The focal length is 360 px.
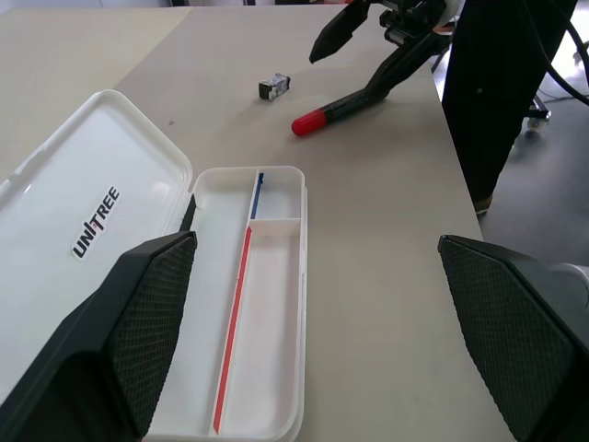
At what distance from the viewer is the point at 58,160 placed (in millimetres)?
175

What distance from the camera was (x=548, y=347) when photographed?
0.195 ft

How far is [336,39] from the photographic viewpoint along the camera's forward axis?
13.30 inches

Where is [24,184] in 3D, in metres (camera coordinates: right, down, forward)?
(-0.118, -0.017, 0.157)

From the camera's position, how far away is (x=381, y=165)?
0.318 m

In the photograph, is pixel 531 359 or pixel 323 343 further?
pixel 323 343

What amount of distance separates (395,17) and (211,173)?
0.682 ft

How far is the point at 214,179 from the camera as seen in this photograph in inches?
11.83

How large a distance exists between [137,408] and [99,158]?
170 millimetres

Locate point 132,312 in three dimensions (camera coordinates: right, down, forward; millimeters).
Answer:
(-28, 16, 63)

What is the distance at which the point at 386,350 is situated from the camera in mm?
199

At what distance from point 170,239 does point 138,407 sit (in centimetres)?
3.8

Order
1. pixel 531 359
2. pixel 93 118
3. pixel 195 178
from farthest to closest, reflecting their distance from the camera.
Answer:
pixel 195 178 > pixel 93 118 > pixel 531 359

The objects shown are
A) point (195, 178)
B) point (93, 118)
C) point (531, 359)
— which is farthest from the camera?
point (195, 178)

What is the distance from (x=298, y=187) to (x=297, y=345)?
13.3 centimetres

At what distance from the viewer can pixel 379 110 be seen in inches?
14.97

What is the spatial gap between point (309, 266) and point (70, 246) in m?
0.138

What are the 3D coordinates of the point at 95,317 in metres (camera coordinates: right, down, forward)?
(-0.033, 0.016, 0.060)

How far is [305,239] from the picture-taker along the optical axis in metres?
0.249

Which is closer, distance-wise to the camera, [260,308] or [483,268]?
[483,268]

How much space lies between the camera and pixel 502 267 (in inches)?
2.84

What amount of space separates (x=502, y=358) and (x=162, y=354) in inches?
2.71

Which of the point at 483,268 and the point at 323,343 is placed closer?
the point at 483,268
